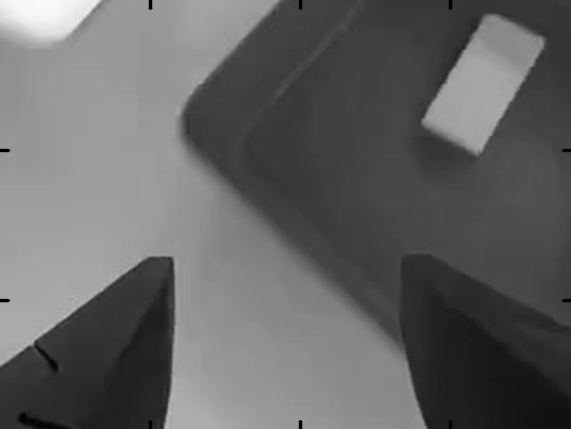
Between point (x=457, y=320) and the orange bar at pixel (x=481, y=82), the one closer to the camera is point (x=457, y=320).
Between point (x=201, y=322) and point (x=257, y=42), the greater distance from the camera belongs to point (x=201, y=322).
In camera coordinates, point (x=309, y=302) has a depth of 14 inches.
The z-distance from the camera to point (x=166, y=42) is 14 inches.
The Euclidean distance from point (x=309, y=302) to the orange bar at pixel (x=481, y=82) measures 5 inches.
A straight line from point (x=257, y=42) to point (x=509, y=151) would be 5 inches long.
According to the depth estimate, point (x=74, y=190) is 14 inches from the camera.
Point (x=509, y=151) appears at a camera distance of 13 inches.
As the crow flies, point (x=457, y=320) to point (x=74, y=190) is 12 inches.
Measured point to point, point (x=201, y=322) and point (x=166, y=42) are 6 inches apart.
